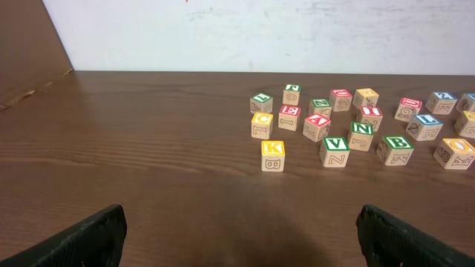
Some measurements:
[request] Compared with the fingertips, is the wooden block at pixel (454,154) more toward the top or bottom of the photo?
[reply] top
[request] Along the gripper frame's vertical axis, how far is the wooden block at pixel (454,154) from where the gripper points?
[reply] down 87 mm
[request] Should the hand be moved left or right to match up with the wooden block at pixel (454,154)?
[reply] right
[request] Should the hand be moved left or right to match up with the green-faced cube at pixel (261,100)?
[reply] right
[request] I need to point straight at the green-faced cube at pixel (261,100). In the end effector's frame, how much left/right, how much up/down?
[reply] right 39 mm, then down 63 mm
